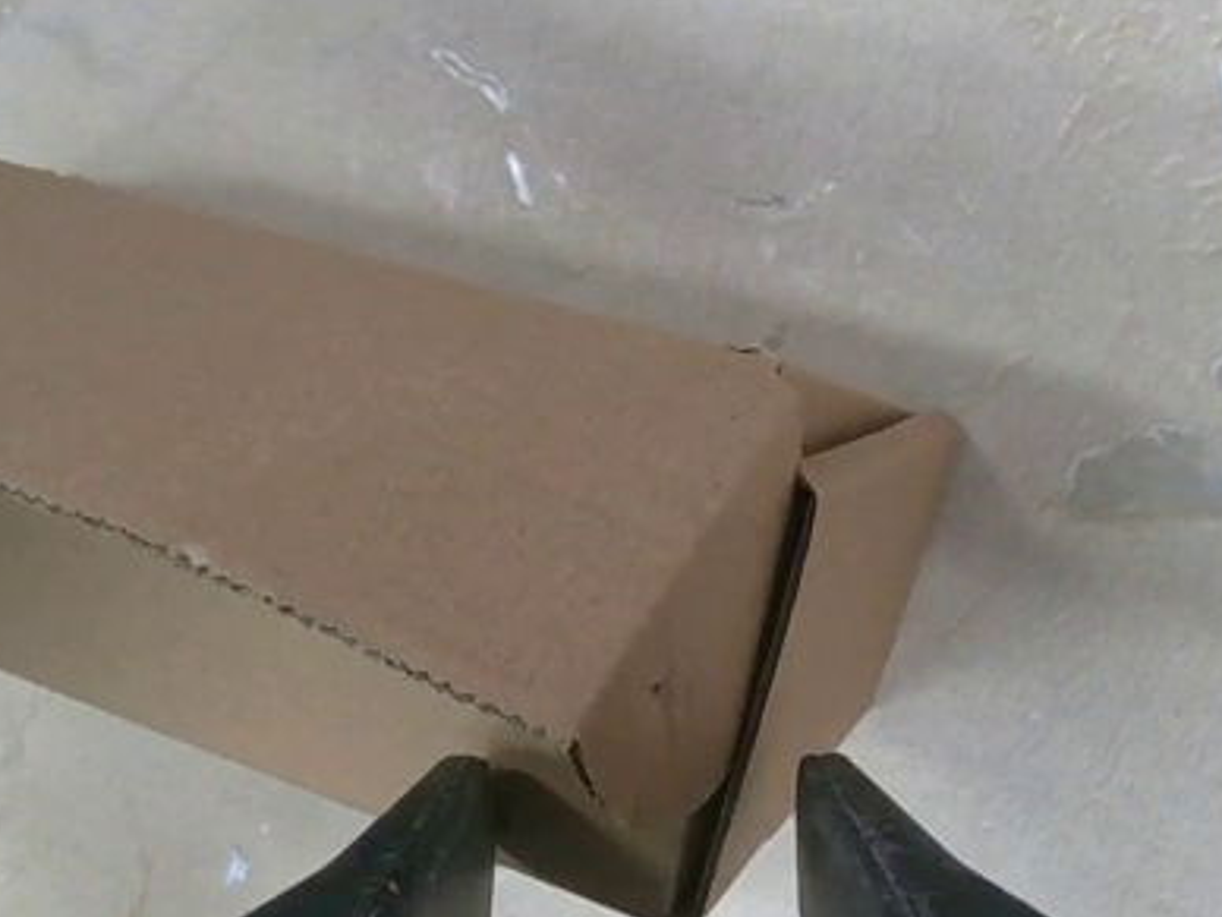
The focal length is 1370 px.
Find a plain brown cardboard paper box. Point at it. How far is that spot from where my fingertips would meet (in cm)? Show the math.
Where the fingertips would meet: pixel (640, 780), depth ≈ 15.0 cm
Plain brown cardboard paper box: pixel (366, 515), depth ≈ 13.4 cm
Ahead = object depth − fingertip depth = 13.4 − 15.0 = -1.6 cm
Right of the fingertips ≈ -2.7 cm
Down from the fingertips ≈ -2.7 cm
Distance = √(ahead² + right² + down²) = √((-1.6)² + (-2.7)² + (-2.7)²) = 4.1 cm
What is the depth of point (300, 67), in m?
0.244
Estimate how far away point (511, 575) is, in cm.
13.1
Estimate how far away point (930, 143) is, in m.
0.209
